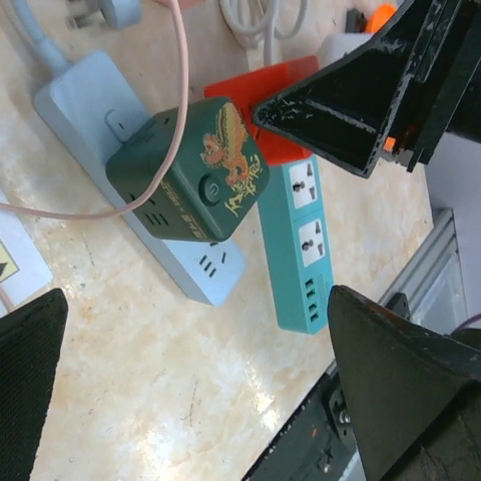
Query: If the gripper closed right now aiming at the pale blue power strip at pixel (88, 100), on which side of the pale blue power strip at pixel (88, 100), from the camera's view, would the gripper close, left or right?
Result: right
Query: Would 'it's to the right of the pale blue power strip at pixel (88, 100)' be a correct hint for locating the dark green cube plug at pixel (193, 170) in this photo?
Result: yes
